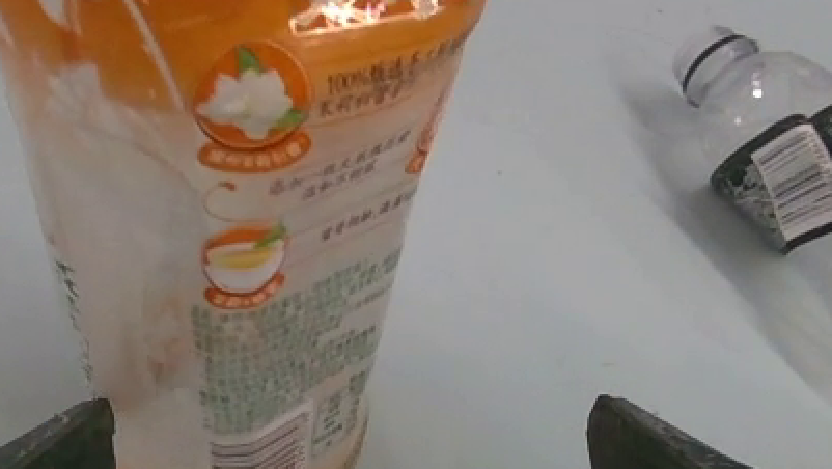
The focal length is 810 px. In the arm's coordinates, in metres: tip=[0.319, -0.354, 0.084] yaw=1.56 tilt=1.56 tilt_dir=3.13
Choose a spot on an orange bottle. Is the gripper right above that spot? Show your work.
Orange bottle: at (227, 11)
Going straight down, the gripper lands at: (351, 424)
Gap right in the image ≈ -0.022 m
Gap up in the image ≈ -0.008 m, ignoring height (the point only appears above the landing spot because of the viewpoint)
Image right, in the arm's axes = (cos(yaw), sin(yaw)) = (cos(1.56), sin(1.56)) = (0.011, 1.000)
Image up, in the arm's axes = (-sin(yaw), cos(yaw)) = (-1.000, 0.011)
Move = gap right × image right + gap up × image up = -0.022 × (0.011, 1.000) + (-0.008) × (-1.000, 0.011) = (0.008, -0.022) m
Goal = tip + move = (0.319, -0.354) + (0.008, -0.022) = (0.327, -0.376) m
Length of the move = √(0.008² + (-0.022)²) = 0.023 m
Lined up (within 0.02 m)? 0.023 ≥ 0.02, so no
